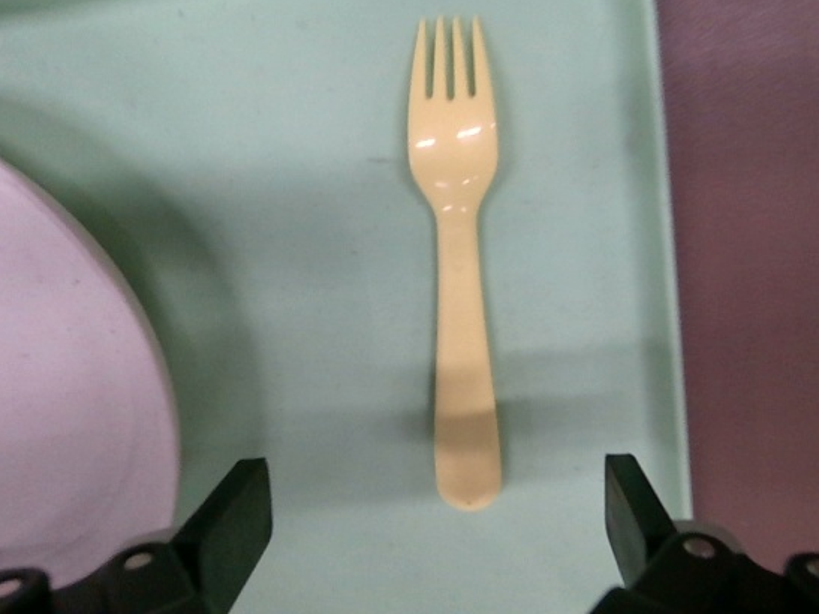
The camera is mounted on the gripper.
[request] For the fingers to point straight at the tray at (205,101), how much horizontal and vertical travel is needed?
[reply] 0.069 metres to the left, 0.104 metres up
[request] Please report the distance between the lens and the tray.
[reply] 0.171 metres
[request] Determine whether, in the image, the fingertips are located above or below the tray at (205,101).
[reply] below
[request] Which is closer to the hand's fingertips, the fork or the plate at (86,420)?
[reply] the fork
